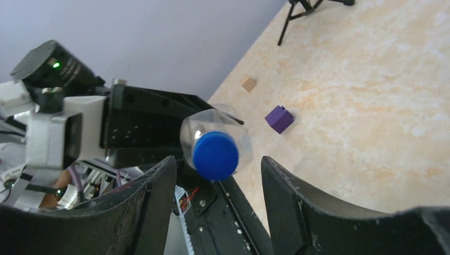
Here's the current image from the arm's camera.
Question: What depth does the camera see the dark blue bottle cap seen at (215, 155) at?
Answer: 14.4 centimeters

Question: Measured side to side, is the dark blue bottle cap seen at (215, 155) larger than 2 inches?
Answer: No

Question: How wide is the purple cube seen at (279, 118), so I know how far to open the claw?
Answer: 4.3 centimeters

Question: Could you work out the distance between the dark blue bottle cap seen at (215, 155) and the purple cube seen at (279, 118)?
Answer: 30.9 centimeters

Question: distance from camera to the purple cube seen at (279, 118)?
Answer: 43.1 centimeters

